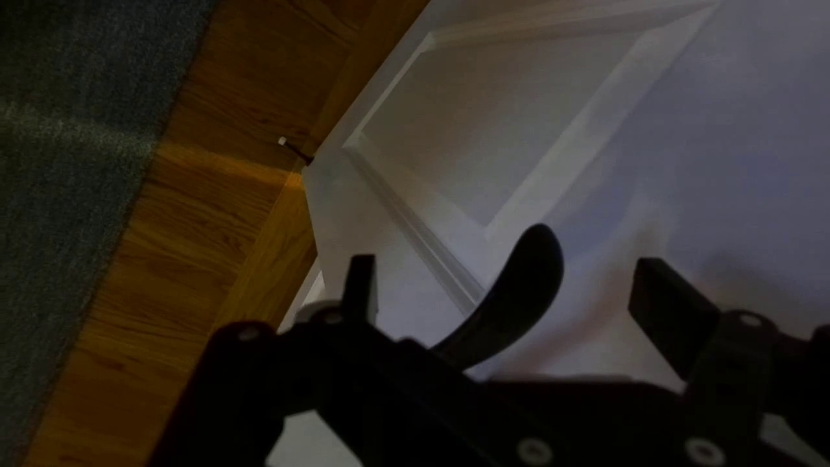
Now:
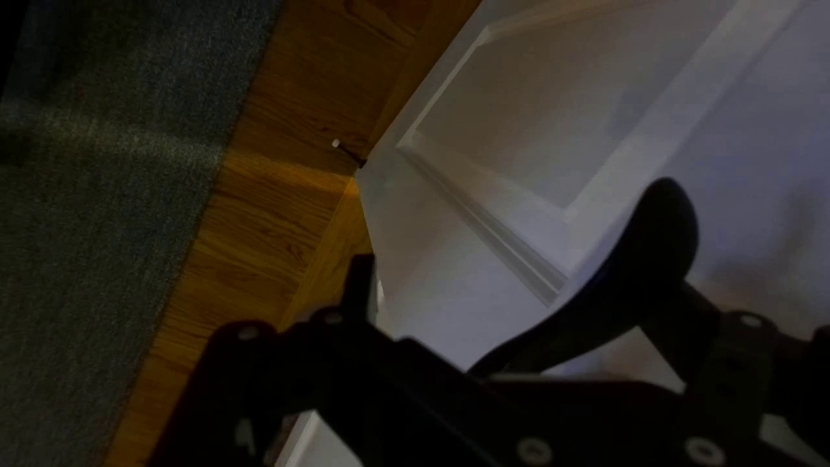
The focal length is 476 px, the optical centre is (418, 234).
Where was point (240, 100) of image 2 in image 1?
[176, 87]
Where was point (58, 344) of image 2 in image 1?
out of view
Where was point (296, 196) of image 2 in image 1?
[234, 187]
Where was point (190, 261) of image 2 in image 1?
[120, 251]
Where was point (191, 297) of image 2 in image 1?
[121, 289]
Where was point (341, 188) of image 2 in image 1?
[281, 180]
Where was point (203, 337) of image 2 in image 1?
[134, 330]
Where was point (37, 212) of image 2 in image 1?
out of view
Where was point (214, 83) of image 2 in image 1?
[148, 69]
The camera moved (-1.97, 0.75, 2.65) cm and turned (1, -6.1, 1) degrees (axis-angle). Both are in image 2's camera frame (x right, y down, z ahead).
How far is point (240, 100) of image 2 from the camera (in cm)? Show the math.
Match in image 1: (176, 87)
Lens distortion: small
Corrected for the turn = (176, 87) rotated by (-1, 6.1, -1) degrees = (235, 106)
Parallax in y = 106 - 100 = 6 px, too small to triangulate
Depth ~ 96.5 cm
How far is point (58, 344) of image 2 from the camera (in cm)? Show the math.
Match in image 1: out of view, so can't triangulate
Depth ~ 103.6 cm
